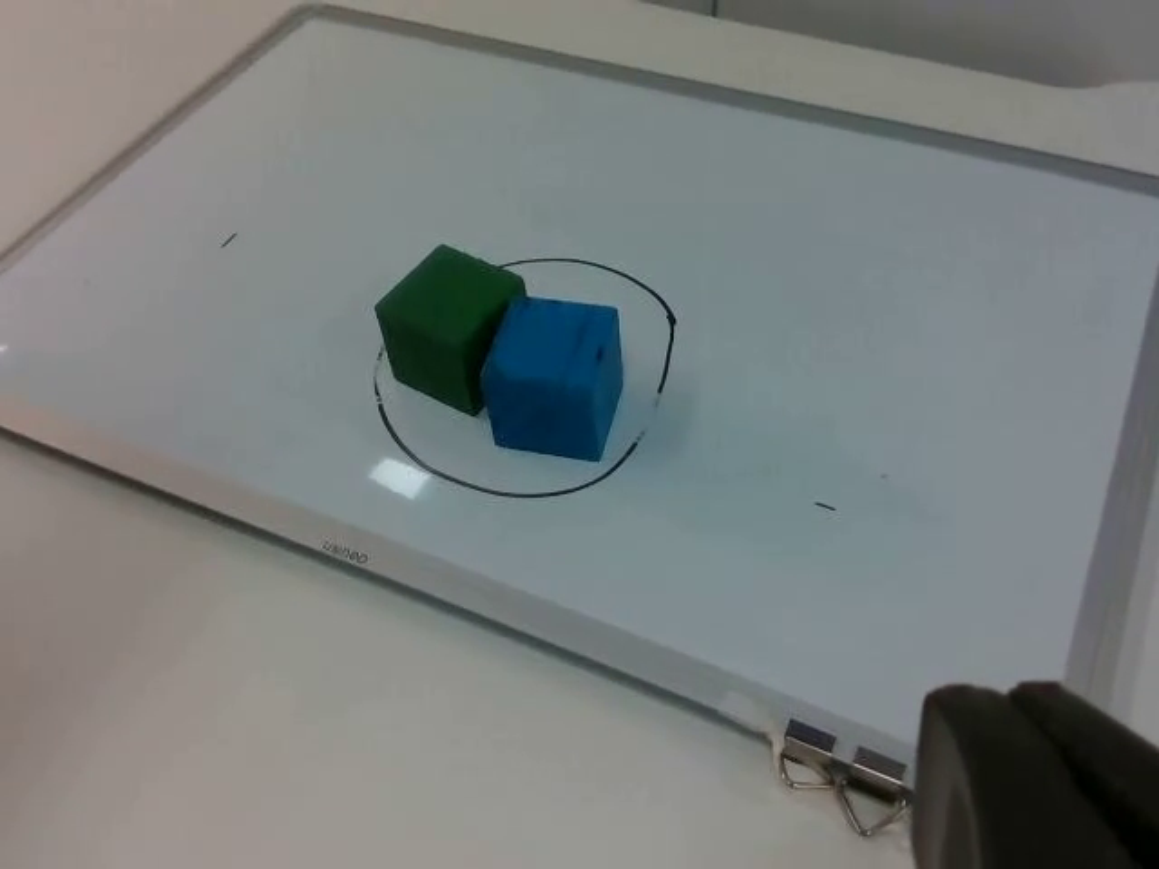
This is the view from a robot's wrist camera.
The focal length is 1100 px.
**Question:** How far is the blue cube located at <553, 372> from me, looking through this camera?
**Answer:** 45.3 cm.

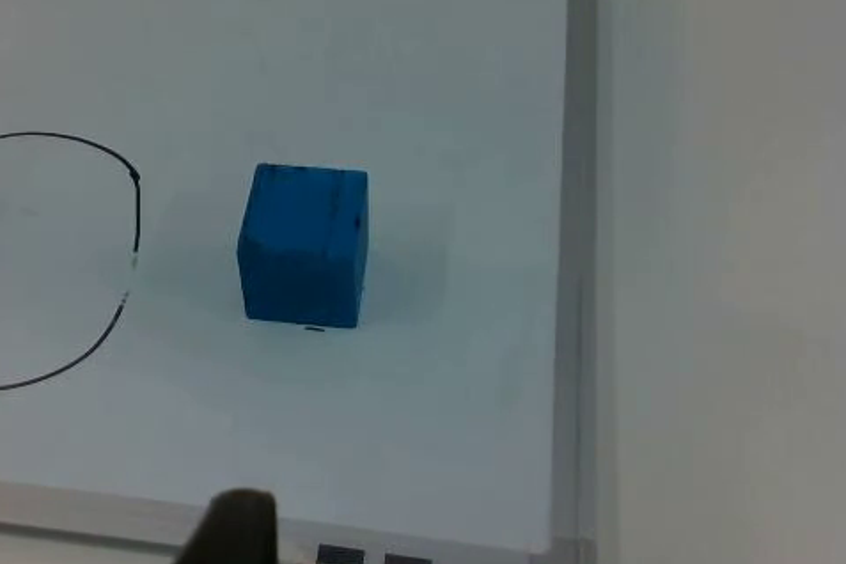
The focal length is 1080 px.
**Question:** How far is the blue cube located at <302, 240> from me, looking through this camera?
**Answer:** 43.7 cm.

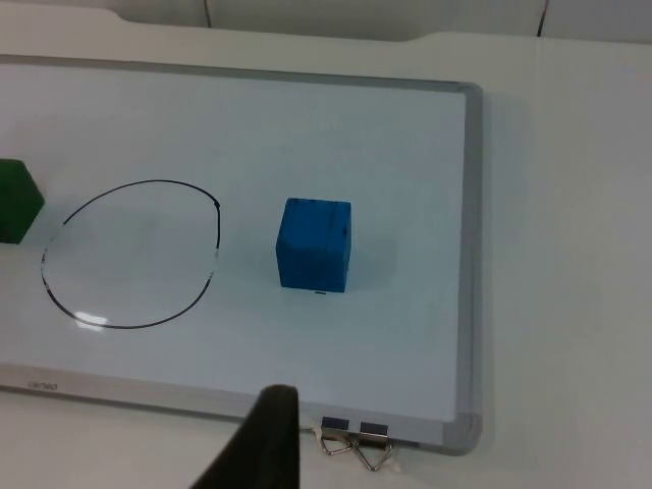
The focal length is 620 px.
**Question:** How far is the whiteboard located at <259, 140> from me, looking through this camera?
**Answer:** 59.2 cm.

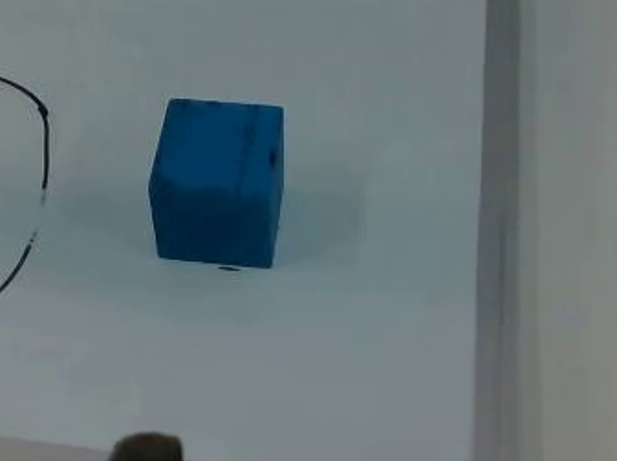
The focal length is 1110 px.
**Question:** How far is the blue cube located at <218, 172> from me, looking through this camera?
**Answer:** 43.9 cm.

